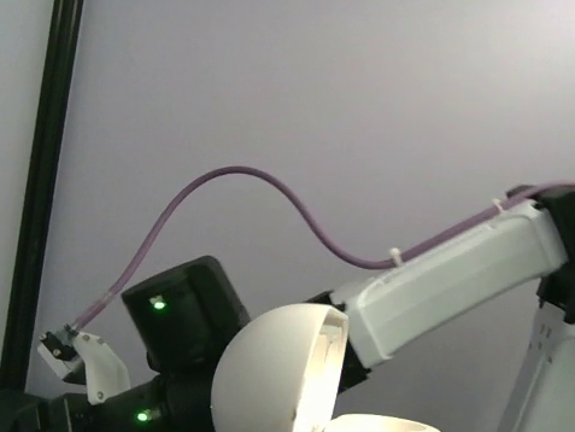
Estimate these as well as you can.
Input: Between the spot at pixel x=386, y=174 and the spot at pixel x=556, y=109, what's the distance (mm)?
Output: 253 millimetres.
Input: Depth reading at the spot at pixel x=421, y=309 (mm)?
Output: 378 millimetres.
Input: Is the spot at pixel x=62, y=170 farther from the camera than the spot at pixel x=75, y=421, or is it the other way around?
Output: The spot at pixel x=62, y=170.
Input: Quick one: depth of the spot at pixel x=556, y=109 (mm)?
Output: 670 millimetres.
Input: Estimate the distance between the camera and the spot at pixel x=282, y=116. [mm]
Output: 790 millimetres.
